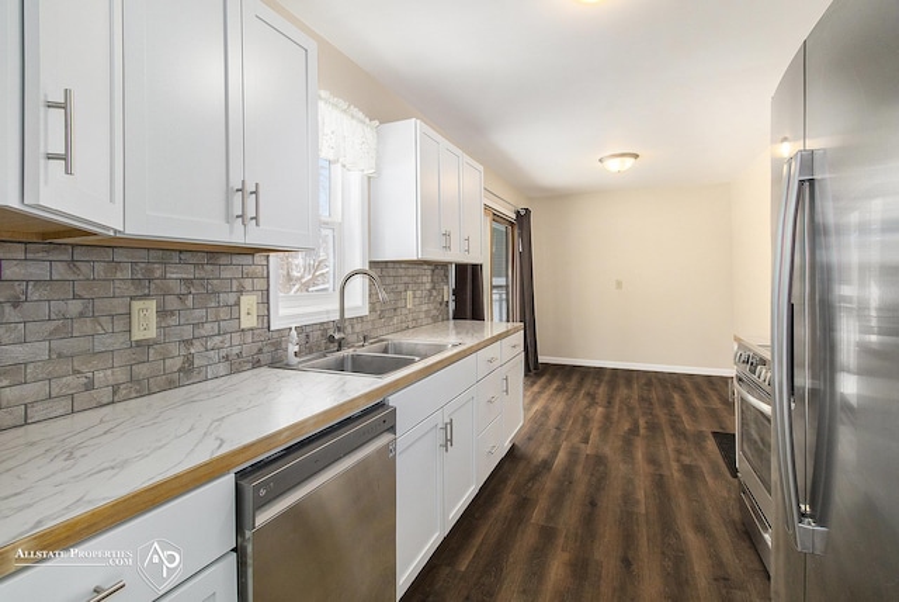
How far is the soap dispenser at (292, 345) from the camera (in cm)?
178.4
